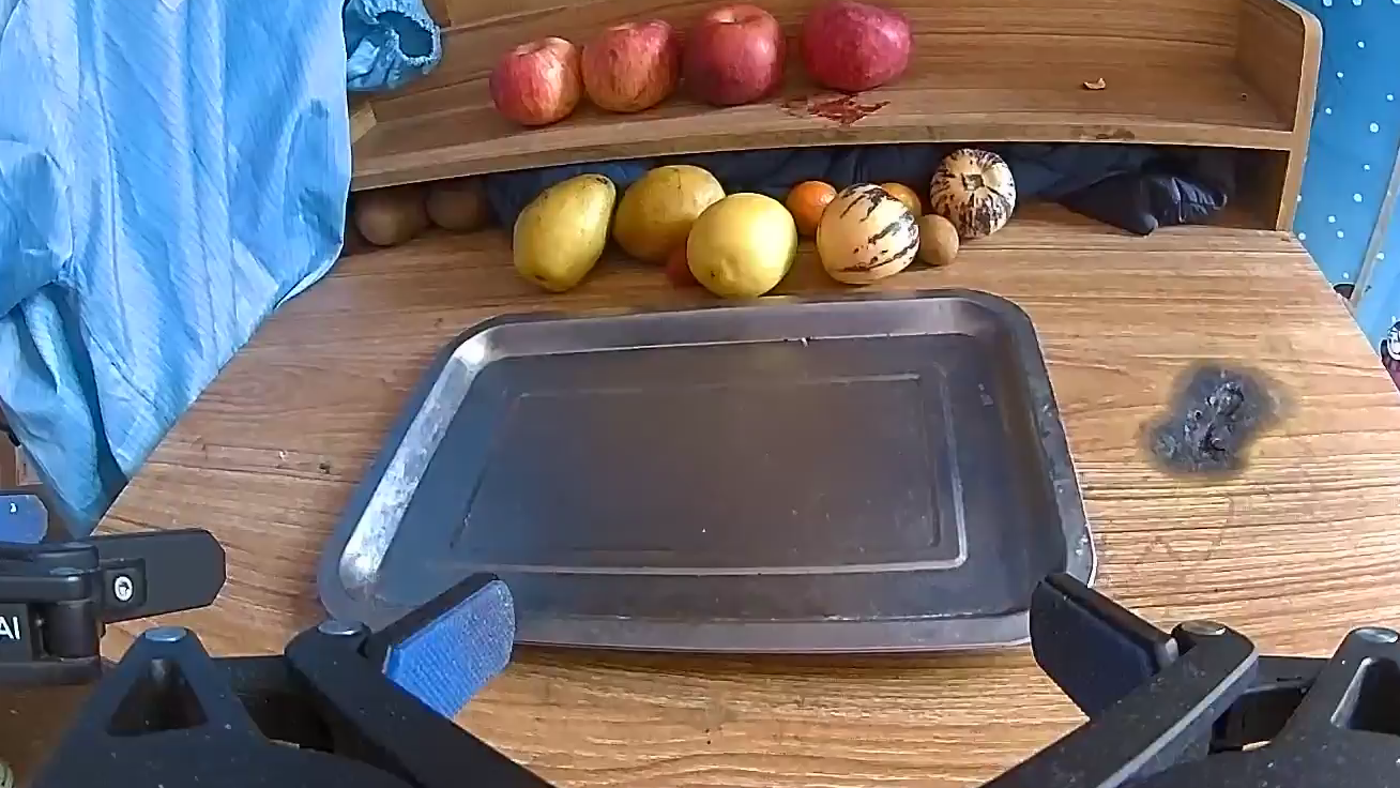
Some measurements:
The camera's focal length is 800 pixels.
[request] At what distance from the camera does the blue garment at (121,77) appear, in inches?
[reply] 13.8
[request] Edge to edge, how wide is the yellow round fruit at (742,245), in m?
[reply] 0.058
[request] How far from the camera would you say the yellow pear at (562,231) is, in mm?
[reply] 436
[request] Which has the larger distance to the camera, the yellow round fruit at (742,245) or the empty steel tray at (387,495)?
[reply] yellow round fruit
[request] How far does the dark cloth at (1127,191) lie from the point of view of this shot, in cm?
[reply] 43.2
